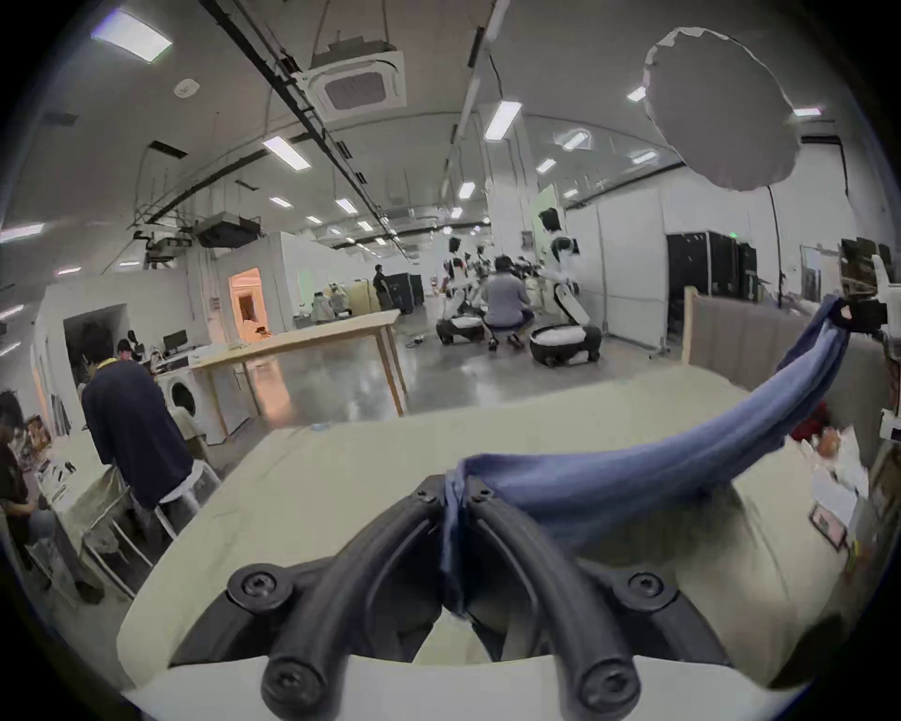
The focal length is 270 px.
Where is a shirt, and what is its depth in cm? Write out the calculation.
Position in the image: (505, 294)
Endpoints: (504, 272), (507, 325)
Apparent size = sqrt((507 - 504)^2 + (325 - 272)^2) = 53 px
True size ≈ 60.9 cm
Distance = focal length * true size / apparent size = 270 * 60.9 / 53 = 310.2 cm
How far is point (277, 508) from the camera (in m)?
0.541
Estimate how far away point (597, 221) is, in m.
2.762
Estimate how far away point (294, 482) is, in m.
0.649
